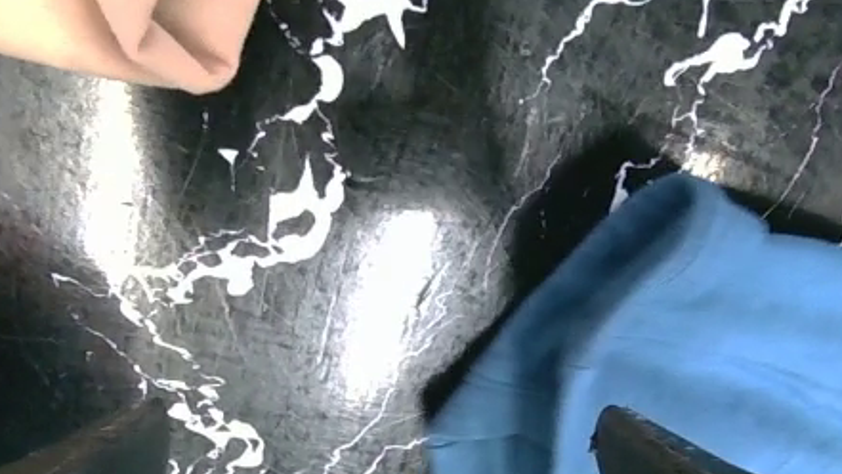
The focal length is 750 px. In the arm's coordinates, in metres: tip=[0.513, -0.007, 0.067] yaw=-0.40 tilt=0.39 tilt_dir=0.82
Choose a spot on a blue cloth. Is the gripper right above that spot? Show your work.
Blue cloth: pixel (818, 364)
Going straight down, the gripper lands at: (359, 299)
Error right in the picture ≈ 0.130 m
Error up in the picture ≈ -0.023 m
Picture right, in the arm's axes = (cos(yaw), sin(yaw)) = (cos(-0.40), sin(-0.40)) = (0.921, -0.389)
Picture up, in the arm's axes = (-sin(yaw), cos(yaw)) = (0.389, 0.921)
Move = error right × picture right + error up × picture up = 0.130 × (0.921, -0.389) + (-0.023) × (0.389, 0.921) = (0.111, -0.072) m
Goal = tip + move = (0.513, -0.007) + (0.111, -0.072) = (0.624, -0.079) m
Length of the move = √(0.111² + (-0.072)²) = 0.132 m
Lined up (within 0.02 m)? 0.132 ≥ 0.02, so no
